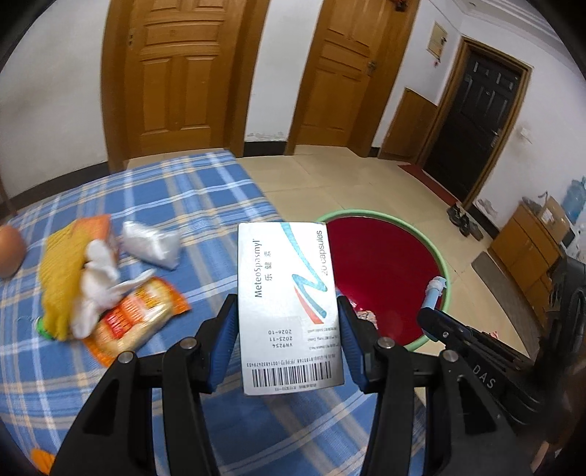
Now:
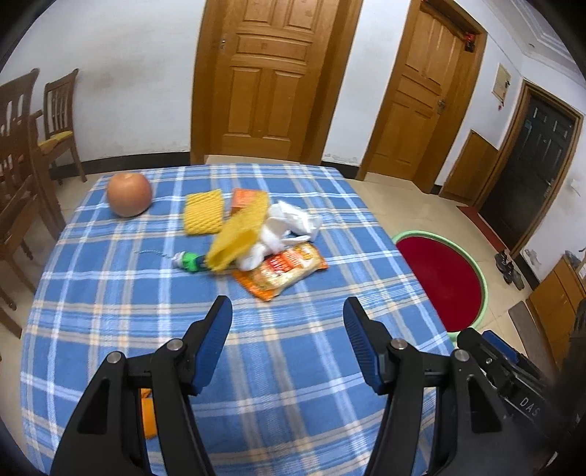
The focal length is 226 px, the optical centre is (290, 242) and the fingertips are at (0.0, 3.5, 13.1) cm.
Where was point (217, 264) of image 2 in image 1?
[56, 333]
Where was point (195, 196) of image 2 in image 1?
[53, 237]
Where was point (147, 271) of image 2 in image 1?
[24, 343]
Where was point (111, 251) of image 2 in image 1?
[2, 322]
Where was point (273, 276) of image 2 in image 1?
[112, 340]
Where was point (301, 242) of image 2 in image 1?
[143, 282]
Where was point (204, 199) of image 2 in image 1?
[58, 240]
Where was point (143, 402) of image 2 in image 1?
out of view
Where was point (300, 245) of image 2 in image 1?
[144, 286]
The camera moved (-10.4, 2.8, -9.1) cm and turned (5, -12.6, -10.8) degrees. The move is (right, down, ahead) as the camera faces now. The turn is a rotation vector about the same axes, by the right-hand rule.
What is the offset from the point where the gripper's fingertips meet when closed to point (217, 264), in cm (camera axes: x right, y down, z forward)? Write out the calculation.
Same point in image 1: (56, 333)
Lens distortion: too large to triangulate
Estimated depth ≈ 22.2 cm
Right of the camera ≈ -7.5 cm
Down from the camera ≈ 2.3 cm
Offset = (right, down, depth) - fingertips = (-7.5, 2.3, 22.2) - (0.0, 3.5, 13.1) = (-7.5, -1.2, 9.1) cm
Between the fingers? no
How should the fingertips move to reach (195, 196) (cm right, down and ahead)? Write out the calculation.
Same point in image 1: (53, 237)
Lens distortion: too large to triangulate
Estimated depth ≈ 30.9 cm
Right of the camera ≈ -14.1 cm
Down from the camera ≈ -6.8 cm
Offset = (right, down, depth) - fingertips = (-14.1, -6.8, 30.9) - (0.0, 3.5, 13.1) = (-14.1, -10.3, 17.8) cm
Between the fingers? no
